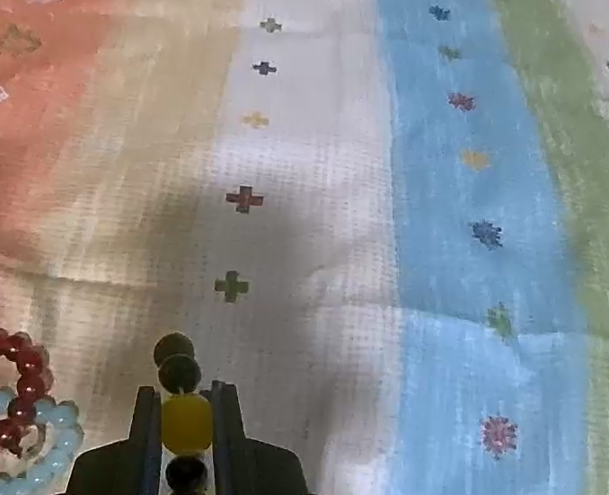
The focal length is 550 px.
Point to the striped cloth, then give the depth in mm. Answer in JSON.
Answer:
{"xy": [449, 227], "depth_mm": 311}

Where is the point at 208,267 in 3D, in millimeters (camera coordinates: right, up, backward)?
(-48, -10, -276)

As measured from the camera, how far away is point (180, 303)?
264 millimetres

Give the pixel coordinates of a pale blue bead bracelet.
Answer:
[34,461]

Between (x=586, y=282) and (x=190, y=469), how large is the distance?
0.278 m

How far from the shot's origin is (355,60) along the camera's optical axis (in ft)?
1.257

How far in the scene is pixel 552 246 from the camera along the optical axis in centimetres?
31.5

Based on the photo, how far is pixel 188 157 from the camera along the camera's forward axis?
0.314m

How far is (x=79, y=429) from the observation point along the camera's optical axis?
22.3cm

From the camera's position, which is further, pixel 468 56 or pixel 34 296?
pixel 468 56

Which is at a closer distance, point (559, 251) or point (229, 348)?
point (229, 348)

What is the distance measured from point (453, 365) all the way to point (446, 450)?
0.042m

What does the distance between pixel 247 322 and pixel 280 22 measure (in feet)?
0.809

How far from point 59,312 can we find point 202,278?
0.242ft

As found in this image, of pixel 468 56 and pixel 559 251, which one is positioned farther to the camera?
pixel 468 56

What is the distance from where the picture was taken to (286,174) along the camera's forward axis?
0.315 meters

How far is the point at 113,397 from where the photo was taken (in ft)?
0.769

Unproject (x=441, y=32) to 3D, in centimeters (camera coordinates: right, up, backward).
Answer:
(11.8, 17.4, -42.2)

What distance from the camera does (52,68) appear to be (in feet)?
1.126
